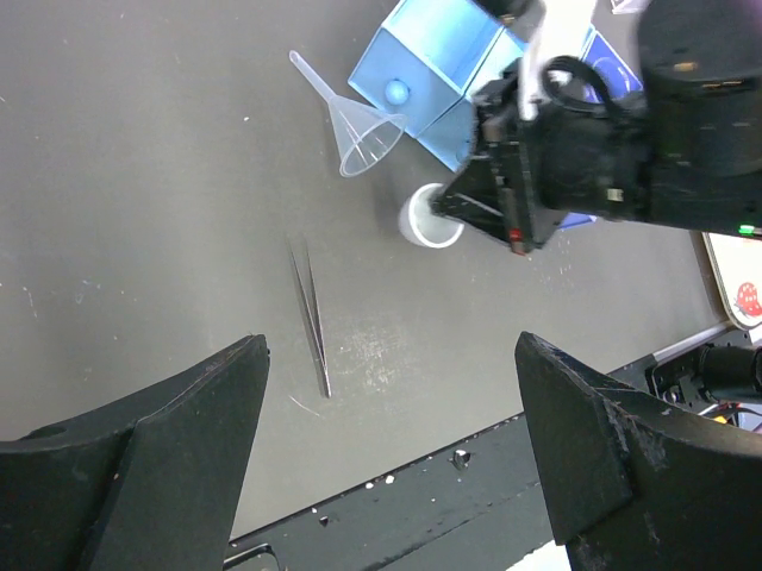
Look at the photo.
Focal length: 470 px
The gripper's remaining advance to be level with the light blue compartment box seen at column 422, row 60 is two hundred forty-eight millimetres.
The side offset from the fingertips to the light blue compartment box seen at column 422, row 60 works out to twenty-one millimetres to the right.
